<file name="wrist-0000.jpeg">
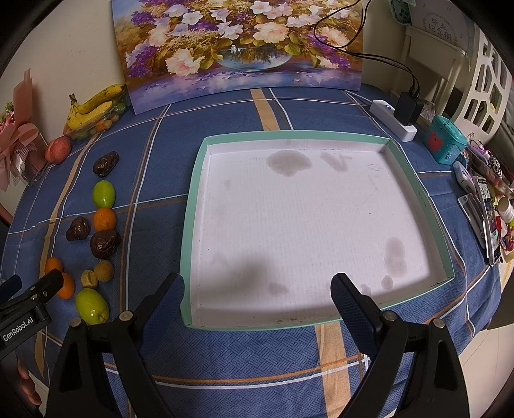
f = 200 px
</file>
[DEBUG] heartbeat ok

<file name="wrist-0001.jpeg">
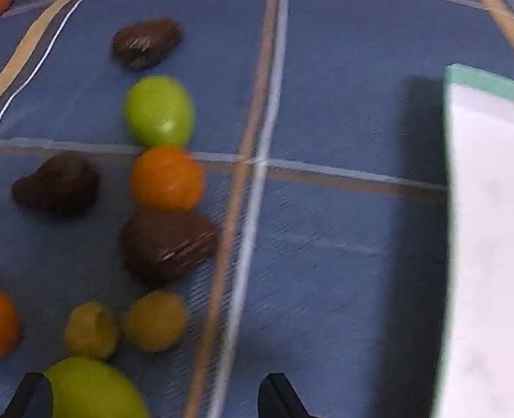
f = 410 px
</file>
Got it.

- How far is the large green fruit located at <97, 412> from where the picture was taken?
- 12.2 centimeters
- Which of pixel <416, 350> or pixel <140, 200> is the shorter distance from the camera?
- pixel <416, 350>
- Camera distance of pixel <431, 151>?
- 21.5 centimeters
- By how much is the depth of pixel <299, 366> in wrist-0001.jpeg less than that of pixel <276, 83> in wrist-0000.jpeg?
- 21.2 centimeters
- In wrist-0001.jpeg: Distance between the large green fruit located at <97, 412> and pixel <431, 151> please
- 20.8 centimeters
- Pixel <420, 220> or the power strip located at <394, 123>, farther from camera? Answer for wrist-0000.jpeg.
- the power strip located at <394, 123>
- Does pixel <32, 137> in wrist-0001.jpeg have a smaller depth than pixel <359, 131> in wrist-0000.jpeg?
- yes
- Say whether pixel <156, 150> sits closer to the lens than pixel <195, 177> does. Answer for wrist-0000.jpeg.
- no
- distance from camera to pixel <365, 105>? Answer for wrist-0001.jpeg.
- 23.4 centimeters
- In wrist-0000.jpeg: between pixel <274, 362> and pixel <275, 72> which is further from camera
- pixel <275, 72>
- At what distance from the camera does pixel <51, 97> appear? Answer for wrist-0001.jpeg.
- 26.5 centimeters
